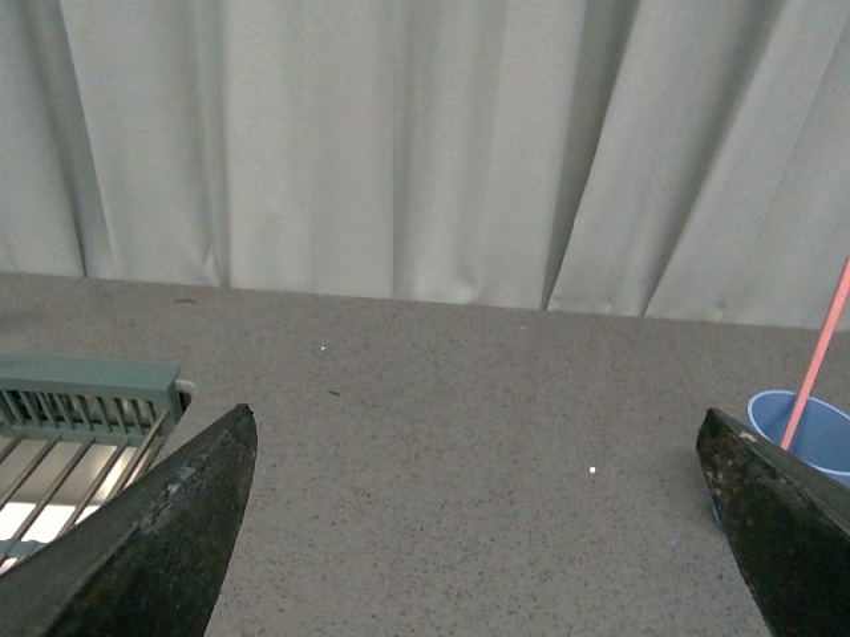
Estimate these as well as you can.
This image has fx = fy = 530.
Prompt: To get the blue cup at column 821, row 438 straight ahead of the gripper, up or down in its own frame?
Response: down

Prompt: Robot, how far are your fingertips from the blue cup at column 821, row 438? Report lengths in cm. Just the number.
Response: 41.6

